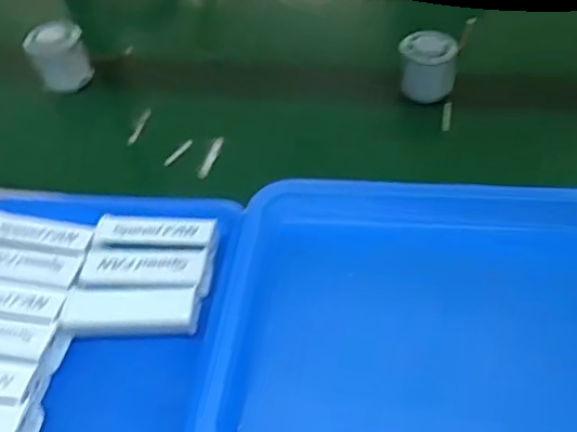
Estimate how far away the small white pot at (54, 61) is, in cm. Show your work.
Edge pixels: (49, 21), (72, 92)
True span ≈ 8.7 cm
Span in the image = sqrt((72 - 49)^2 + (92 - 21)^2) = 75 px
Focal length ≈ 630 px
Depth = focal length * true span / span in the image = 630 * 8.7 / 75 = 73.1 cm
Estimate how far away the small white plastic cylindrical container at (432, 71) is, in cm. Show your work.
Edge pixels: (428, 30), (428, 104)
True span ≈ 8.2 cm
Span in the image = 104 - 30 = 74 px
Depth = focal length * true span / span in the image = 630 * 8.2 / 74 = 69.8 cm
